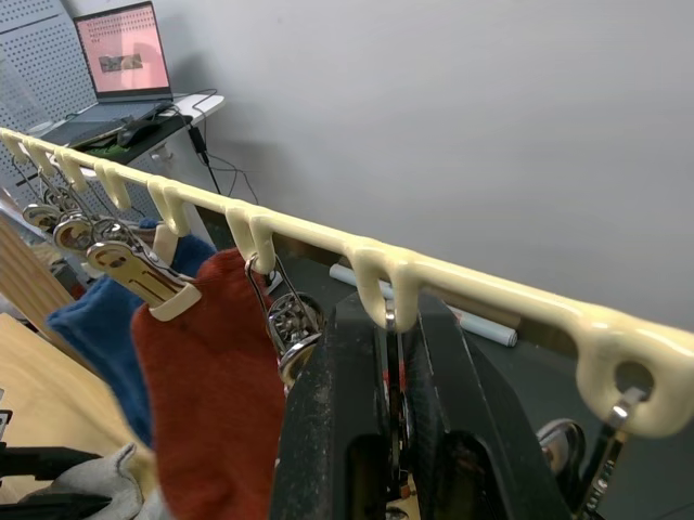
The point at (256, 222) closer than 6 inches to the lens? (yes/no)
Yes
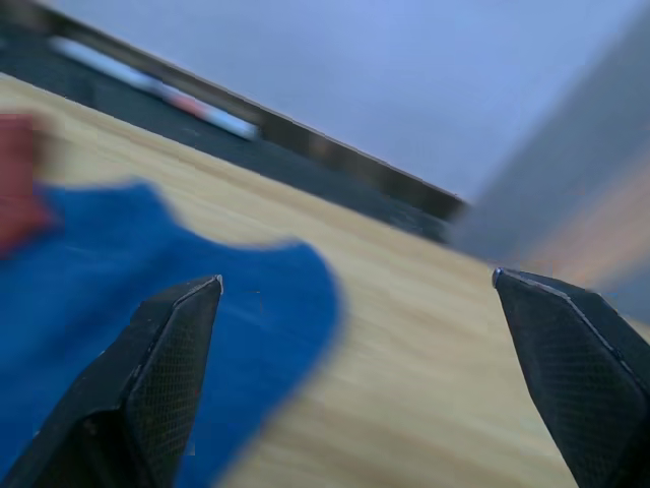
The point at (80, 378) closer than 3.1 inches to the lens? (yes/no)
Yes
